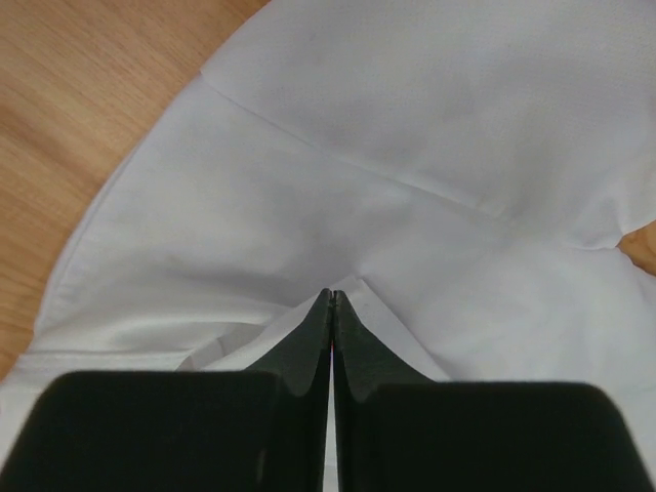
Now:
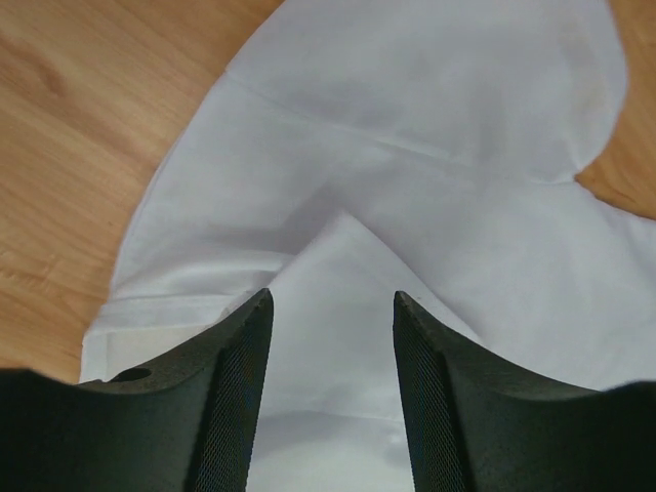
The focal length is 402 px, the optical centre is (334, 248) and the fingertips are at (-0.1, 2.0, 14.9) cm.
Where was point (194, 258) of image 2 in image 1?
[146, 305]
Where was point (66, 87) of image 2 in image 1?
out of view
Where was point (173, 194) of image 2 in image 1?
[124, 219]
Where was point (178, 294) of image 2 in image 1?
[120, 352]
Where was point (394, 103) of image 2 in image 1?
[420, 134]
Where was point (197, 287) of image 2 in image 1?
[146, 343]
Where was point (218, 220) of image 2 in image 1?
[184, 256]
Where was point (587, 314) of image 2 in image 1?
[593, 379]
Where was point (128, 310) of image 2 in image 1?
[54, 367]
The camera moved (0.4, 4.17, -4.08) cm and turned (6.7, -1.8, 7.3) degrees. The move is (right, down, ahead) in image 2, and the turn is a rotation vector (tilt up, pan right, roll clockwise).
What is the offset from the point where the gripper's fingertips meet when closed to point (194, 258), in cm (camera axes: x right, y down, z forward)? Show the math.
Match in image 1: (146, 305)
Lens distortion: small
Corrected for the turn = (146, 305) rotated by (-6.7, 1.8, -7.3) degrees = (168, 376)
Shift in y = 376 − 258 = 118 px
Pixels from centre = 376 − 248 = 128 px
Depth = (focal length × move down − pixels from centre × move ahead) ÷ shift = (402 × 4.17 − 128 × (-4.08)) ÷ 118 = (1676.34 − (-522.24)) ÷ 118 = 2198.58 ÷ 118 = 18.6 cm
Right of the camera = (x − centre x) × depth ÷ focal length = (194 − 334) × 18.6 ÷ 402 = -6.5 cm
Down from the camera = (y − centre y) × depth ÷ focal length = (258 − 248) × 18.6 ÷ 402 = 0.5 cm
From the fingertips = (right, down, depth) − fingertips = (-6.5, 0.5, 18.6) − (-0.1, 2.0, 14.9) = (-6.4, -1.5, 3.7) cm
Between the fingers? no
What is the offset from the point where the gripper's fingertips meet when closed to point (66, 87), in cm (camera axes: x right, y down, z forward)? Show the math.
Match in image 1: out of view, so can't triangulate
Estimated depth ≈ 16.5 cm
Right of the camera ≈ -11.2 cm
Down from the camera ≈ -6.7 cm
From the fingertips = (right, down, depth) − fingertips = (-11.2, -6.7, 16.5) − (-0.1, 2.0, 14.9) = (-11.1, -8.7, 1.6) cm
Between the fingers? no
